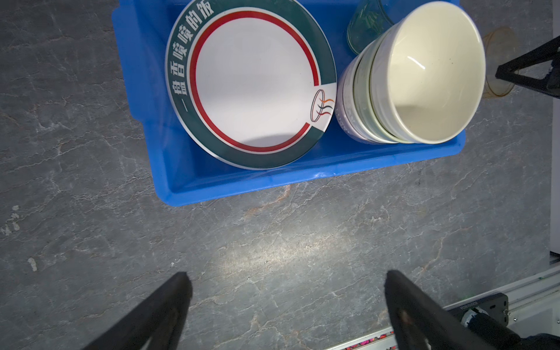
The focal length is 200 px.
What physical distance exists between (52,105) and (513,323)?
90.8cm

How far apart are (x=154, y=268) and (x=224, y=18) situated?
31.9cm

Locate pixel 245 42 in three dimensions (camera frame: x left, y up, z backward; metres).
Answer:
(0.046, 0.149, -0.242)

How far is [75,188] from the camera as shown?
0.252 m

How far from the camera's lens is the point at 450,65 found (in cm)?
20.5

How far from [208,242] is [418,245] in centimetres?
37.4

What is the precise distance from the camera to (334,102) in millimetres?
255

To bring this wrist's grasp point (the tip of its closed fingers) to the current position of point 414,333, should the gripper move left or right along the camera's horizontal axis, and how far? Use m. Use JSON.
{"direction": "right", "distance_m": 0.053}

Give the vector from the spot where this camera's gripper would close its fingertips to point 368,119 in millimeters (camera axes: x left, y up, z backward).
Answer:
(-91, 103, -115)

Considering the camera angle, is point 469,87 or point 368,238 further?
point 368,238

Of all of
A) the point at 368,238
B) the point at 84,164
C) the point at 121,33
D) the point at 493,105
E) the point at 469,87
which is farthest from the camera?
the point at 493,105

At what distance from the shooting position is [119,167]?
0.260m

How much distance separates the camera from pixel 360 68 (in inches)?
8.03

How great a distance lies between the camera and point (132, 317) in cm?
6.6

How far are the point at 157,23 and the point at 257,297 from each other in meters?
0.363

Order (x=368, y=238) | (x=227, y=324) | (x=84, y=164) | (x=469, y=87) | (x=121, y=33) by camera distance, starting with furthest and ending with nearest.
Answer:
(x=368, y=238) > (x=227, y=324) > (x=84, y=164) > (x=469, y=87) > (x=121, y=33)

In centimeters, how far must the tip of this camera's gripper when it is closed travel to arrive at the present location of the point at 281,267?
24.0

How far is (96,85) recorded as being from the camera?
24.9 centimetres

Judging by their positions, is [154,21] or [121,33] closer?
[121,33]

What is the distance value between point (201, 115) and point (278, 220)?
0.586 ft

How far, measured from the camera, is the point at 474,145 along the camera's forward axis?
382 millimetres

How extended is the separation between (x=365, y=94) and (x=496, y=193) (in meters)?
0.425

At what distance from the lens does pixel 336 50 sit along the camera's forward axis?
30.5 centimetres

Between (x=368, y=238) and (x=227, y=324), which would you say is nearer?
(x=227, y=324)

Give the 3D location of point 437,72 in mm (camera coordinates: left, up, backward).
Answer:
(-168, 101, -215)

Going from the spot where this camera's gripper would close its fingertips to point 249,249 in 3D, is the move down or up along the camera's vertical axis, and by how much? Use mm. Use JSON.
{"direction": "down", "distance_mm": 61}

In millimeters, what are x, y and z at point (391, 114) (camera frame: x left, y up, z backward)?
(-97, 48, -177)
